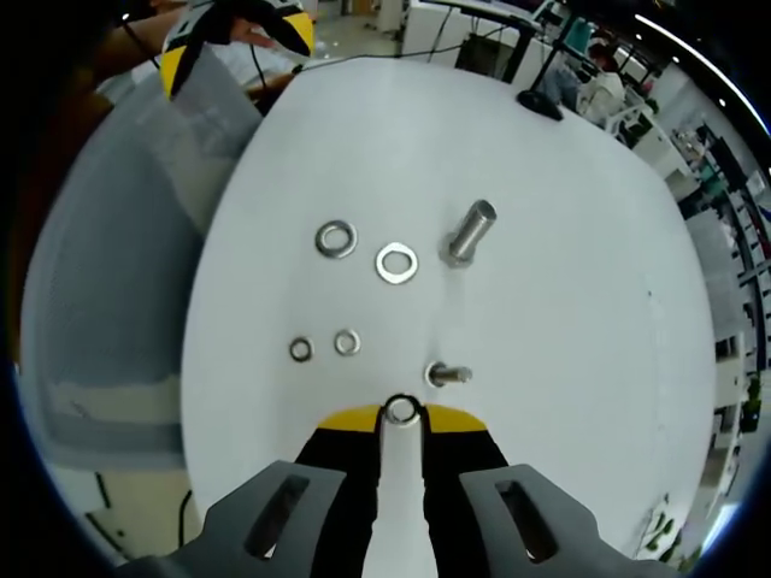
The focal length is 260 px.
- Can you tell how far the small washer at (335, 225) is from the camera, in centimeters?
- 22 cm
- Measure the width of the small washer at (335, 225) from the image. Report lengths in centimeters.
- 4 cm
